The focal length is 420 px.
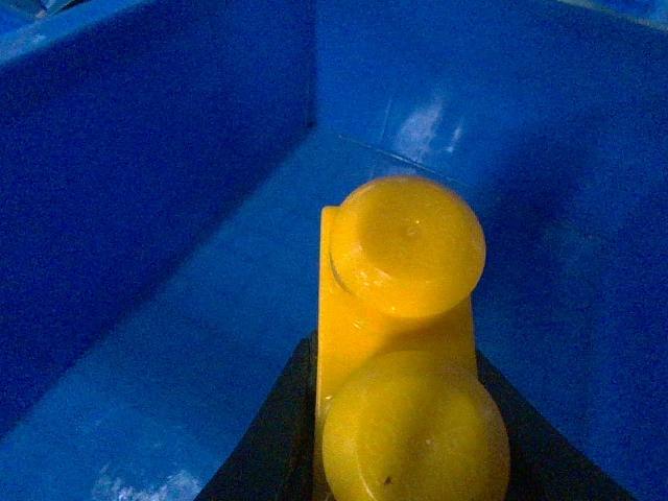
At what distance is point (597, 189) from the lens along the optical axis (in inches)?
13.63

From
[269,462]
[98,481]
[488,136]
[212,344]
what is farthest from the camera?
[488,136]

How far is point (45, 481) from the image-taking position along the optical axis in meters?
0.225

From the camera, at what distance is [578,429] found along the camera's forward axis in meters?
0.264

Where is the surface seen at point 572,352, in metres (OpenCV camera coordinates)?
(0.163, 0.066, 0.297)

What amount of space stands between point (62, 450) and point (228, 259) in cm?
15.5

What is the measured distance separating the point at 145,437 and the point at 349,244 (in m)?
0.234

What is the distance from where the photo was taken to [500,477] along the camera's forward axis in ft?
0.206

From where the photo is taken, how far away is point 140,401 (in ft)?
0.830

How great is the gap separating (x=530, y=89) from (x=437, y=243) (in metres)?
0.313

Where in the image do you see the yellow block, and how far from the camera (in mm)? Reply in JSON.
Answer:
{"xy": [401, 344], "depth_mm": 74}

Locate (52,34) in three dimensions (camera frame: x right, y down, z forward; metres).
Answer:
(-0.126, -0.098, 0.180)

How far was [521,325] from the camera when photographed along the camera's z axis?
0.308 meters

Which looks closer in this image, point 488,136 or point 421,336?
point 421,336

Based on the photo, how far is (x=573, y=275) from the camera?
0.338 metres

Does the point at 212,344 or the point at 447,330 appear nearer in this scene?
the point at 447,330

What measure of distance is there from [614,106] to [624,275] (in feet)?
0.411

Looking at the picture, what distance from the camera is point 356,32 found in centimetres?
35.3
